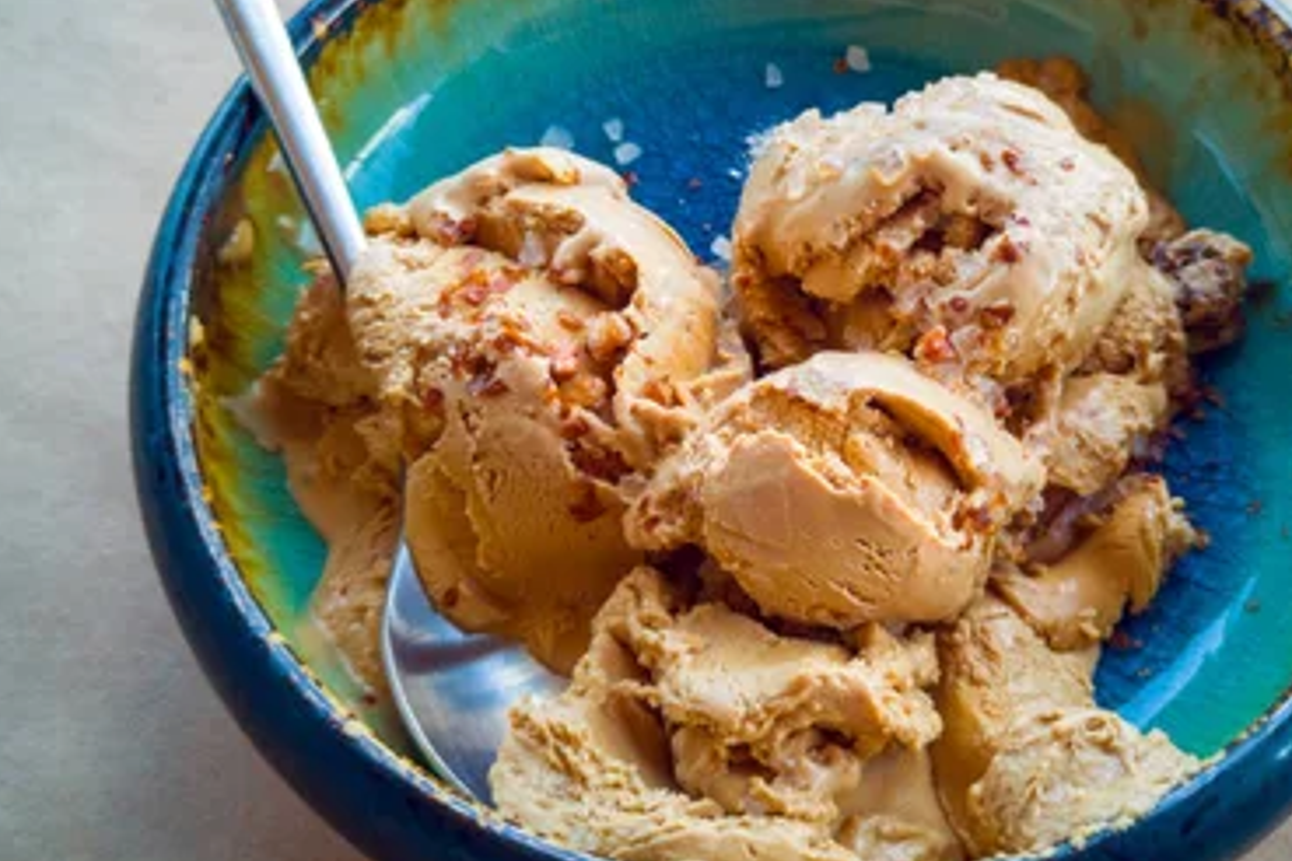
Give me the depth of the spoon at (414,635).
The picture puts the spoon at (414,635) at a depth of 0.240 m.
Estimate how far from the lens the ice cream at (796,495) is.
The distance from the camera to the ice cream at (796,495) comes out to 0.221 m.
does the camera sit more than 0.4 m from point (1013,313)
Write 1 for yes and 0 for no.
0
How far is point (516,435) from me, looking through this camera?
The camera is separated from point (516,435) by 0.236 m.
does point (856,680) exceed 0.1 m in distance from the camera
Write 1 for yes and 0 for no.
1
